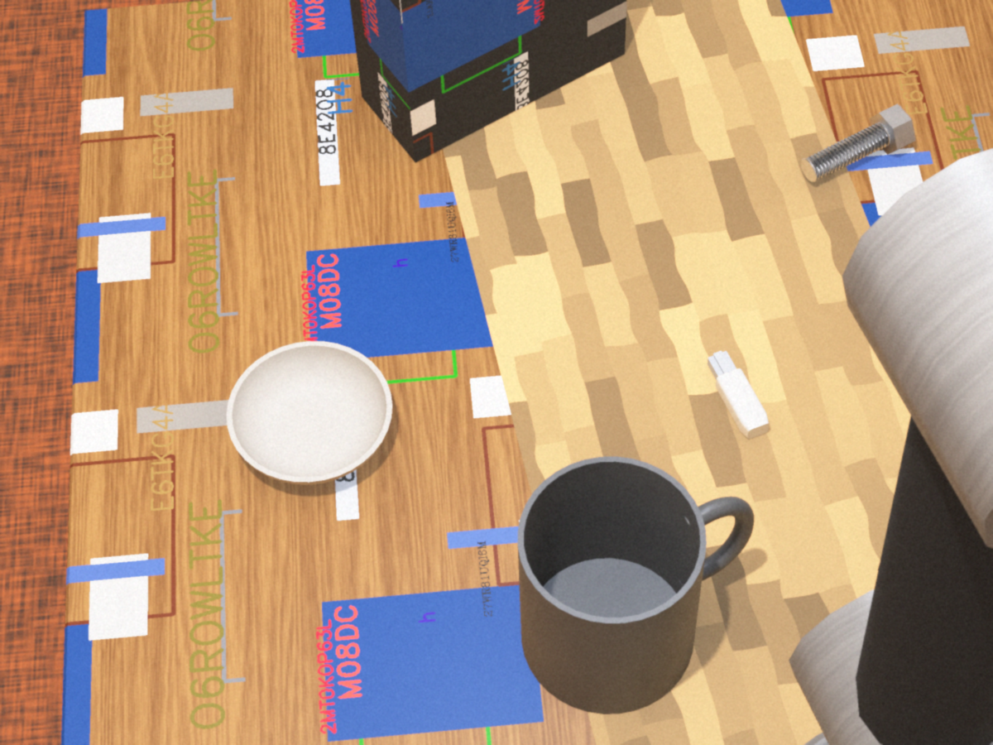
Distance of the bowl at pixel (309, 412) from camera < 610 millimetres? Yes or no? -> no
Where along the depth axis is the mug at pixel (616, 568), counting from the camera in millimeters? Just the number. -> 1084
I want to know how far point (358, 487) is from the camera. [millimeters] Just the number. -> 1121
Which one is more in the foreground, the bolt at pixel (863, 143) or point (548, 615)? -> point (548, 615)
From this vantage point, how far off is the plug at pixel (738, 396) in millimeters? Just the number. -> 1132
How far back from the lens is point (291, 713) in millimeters? Just the number. -> 1049
